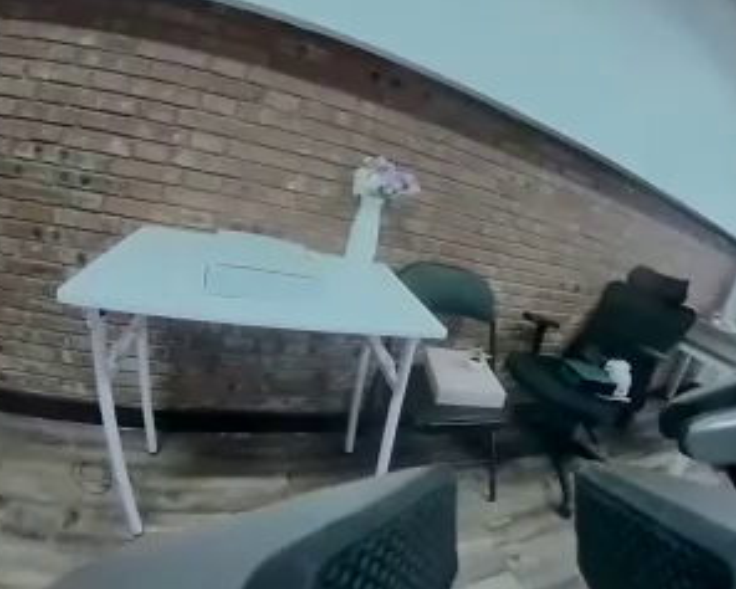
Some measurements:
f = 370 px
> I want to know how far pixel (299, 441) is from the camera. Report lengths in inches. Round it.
Pixel (299, 441) sits about 63 inches away.
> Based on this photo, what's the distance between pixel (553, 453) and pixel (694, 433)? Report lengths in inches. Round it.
Around 72 inches, point to point.
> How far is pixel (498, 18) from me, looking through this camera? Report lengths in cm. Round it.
It's 107 centimeters away.
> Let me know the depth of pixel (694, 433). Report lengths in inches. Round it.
About 6 inches from the camera.
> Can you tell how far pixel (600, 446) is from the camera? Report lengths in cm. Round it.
170 centimeters from the camera.
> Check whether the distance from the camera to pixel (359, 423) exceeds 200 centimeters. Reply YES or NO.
NO.
